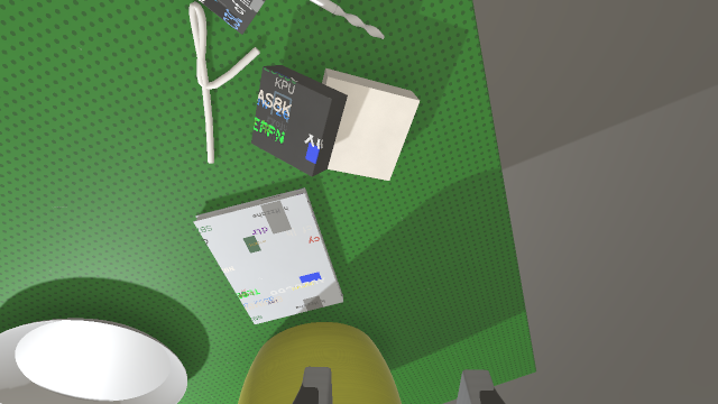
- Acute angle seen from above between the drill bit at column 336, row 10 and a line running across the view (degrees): 28 degrees
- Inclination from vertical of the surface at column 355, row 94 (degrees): 90 degrees
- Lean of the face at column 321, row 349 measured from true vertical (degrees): 10 degrees
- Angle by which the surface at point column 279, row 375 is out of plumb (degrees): 5 degrees
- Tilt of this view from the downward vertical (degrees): 35 degrees
